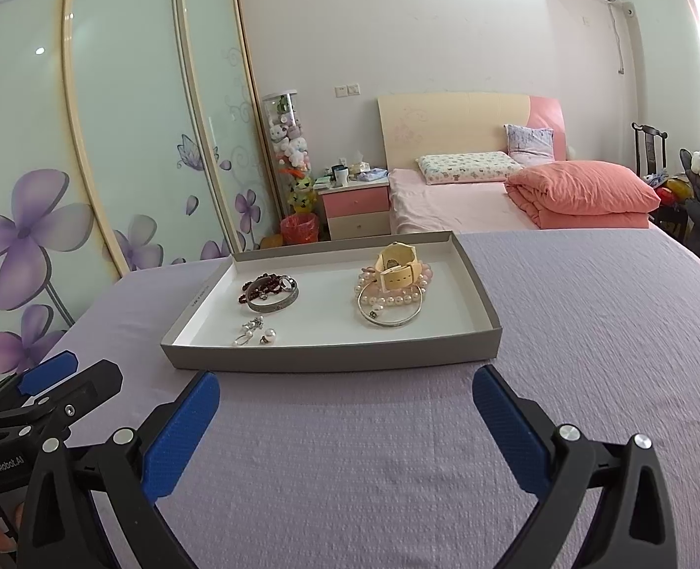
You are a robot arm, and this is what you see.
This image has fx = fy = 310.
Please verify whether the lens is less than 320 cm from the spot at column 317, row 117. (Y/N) Y
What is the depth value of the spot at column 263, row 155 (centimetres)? 208.1 cm.
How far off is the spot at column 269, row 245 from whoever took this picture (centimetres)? Depth: 187.5 cm.
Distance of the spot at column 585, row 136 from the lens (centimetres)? Approximately 178.5 cm.
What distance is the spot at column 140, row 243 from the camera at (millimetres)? 922 mm, roughly.
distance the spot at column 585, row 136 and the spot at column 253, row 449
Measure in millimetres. Around 2962 mm, point to point.
